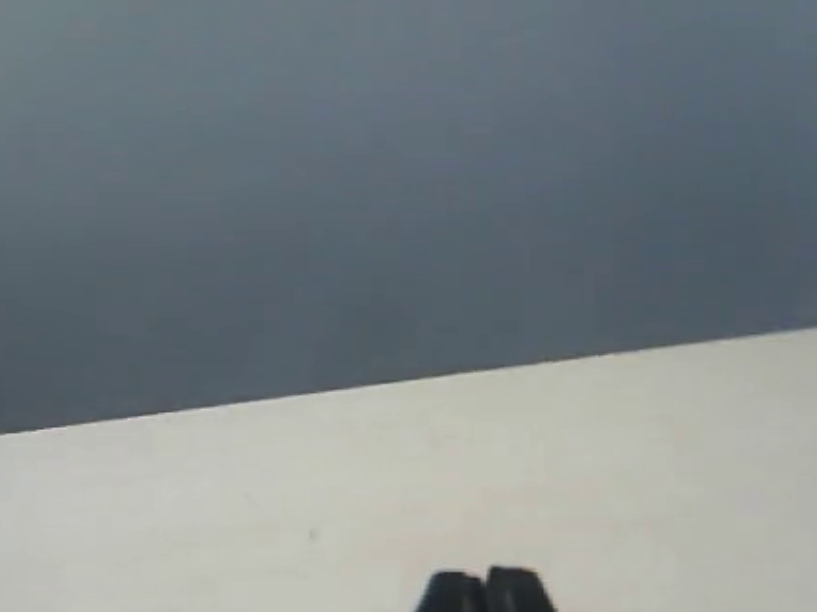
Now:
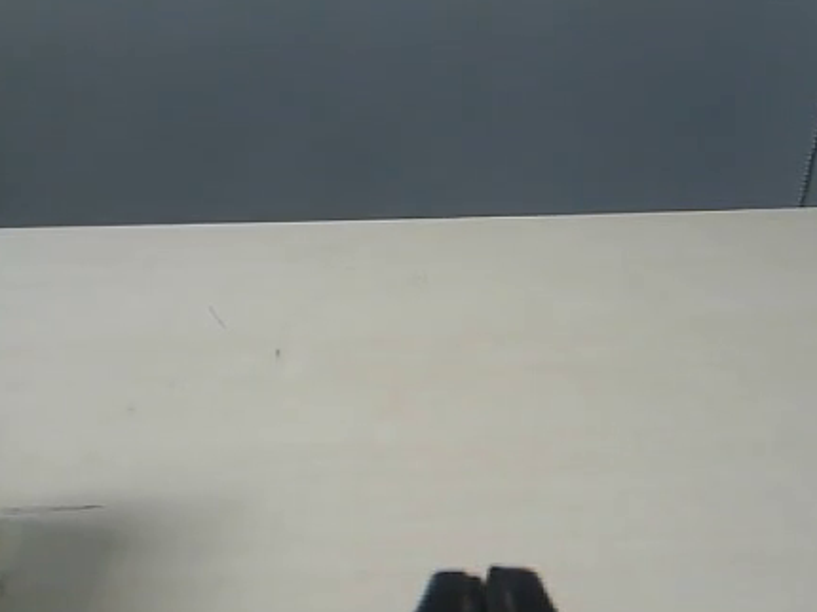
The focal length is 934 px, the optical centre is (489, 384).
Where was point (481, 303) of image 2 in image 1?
[509, 466]
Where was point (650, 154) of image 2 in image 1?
[665, 287]
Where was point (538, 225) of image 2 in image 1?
[559, 377]
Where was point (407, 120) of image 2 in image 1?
[426, 278]
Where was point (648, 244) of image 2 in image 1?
[670, 388]
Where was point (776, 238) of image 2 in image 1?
[796, 371]
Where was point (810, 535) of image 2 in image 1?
out of view
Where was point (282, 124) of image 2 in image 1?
[306, 293]
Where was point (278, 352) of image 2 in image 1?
[312, 538]
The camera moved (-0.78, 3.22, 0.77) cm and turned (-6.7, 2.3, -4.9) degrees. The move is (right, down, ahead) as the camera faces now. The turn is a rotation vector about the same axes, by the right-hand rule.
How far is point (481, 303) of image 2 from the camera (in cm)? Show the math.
In image 1: (509, 466)
Lens distortion: small
Without the rotation = (509, 466) rotated by (6.7, -2.3, 4.9) degrees = (469, 356)
Shift in y = 356 - 303 = 53 px
Pixels from centre = 356 - 384 = -28 px
Depth = (focal length · move down - pixels from centre · move ahead) / shift = (934 · 3.22 - (-28) · 0.77) / 53 = (3007.48 - (-21.56)) / 53 = 3029.04 / 53 = 57.2 cm
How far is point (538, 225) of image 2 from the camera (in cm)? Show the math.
In image 1: (559, 377)
Lens distortion: small
Without the rotation = (559, 377) rotated by (6.7, -2.3, 4.9) degrees = (527, 272)
Shift in y = 272 - 225 = 47 px
Pixels from centre = 272 - 384 = -112 px
Depth = (focal length · move down - pixels from centre · move ahead) / shift = (934 · 3.22 - (-112) · 0.77) / 47 = (3007.48 - (-86.24)) / 47 = 3093.72 / 47 = 65.8 cm
